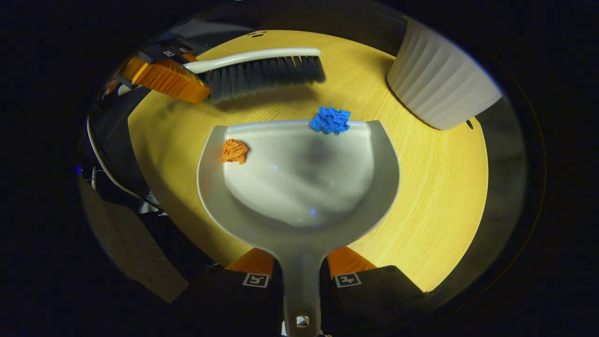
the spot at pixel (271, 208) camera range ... 16 centimetres
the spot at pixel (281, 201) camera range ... 16 centimetres
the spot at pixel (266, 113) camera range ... 20 centimetres
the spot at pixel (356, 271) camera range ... 7 centimetres
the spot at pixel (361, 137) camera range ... 17 centimetres
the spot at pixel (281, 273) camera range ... 8 centimetres
